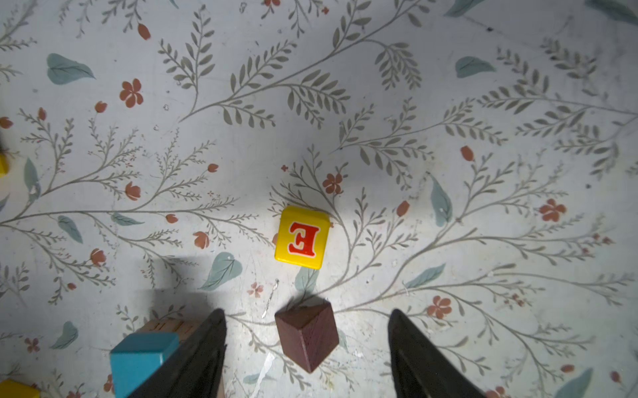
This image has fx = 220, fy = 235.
If fog creeps into the image from the top edge, which of the dark brown wooden block at <306, 328> or the yellow cube at <304, 226> is swallowed first?

The yellow cube.

With scissors working down from the picture's top, which of the dark brown wooden block at <306, 328> or the yellow cube at <304, 226> do they reach first?

The yellow cube.

